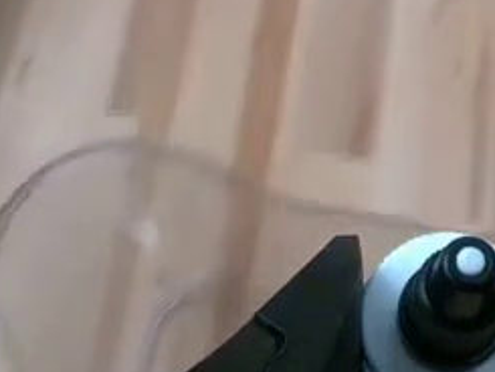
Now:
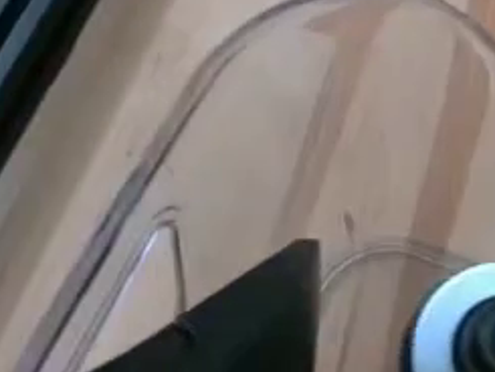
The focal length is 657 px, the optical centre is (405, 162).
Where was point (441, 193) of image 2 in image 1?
[239, 239]
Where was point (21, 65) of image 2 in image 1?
out of view
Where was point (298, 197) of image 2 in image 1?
[122, 262]
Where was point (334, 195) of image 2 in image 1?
[152, 255]
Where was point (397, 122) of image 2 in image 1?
[197, 187]
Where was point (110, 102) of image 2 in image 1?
out of view
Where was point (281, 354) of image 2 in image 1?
on the gripper
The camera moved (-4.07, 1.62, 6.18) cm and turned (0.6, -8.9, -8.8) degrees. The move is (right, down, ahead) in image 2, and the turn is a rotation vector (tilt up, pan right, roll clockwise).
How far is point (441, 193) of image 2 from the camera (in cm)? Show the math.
Same point in image 1: (239, 239)
Lens distortion: small
Corrected for the turn = (239, 239) rotated by (-0.6, 8.9, 8.8) degrees = (334, 226)
Disparity in x = 334 - 441 = -107 px
Pixels from centre = 334 - 405 = -71 px
Depth = (focal length · move right - pixels from centre · move ahead) / disparity = (657 · (-4.07) - (-71) · 6.18) / (-107) = (-2673.99 - (-438.78)) / (-107) = -2235.21 / (-107) = 20.9 cm
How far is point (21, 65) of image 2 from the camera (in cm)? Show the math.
Same point in image 1: out of view, so can't triangulate
Depth ≈ 20.7 cm
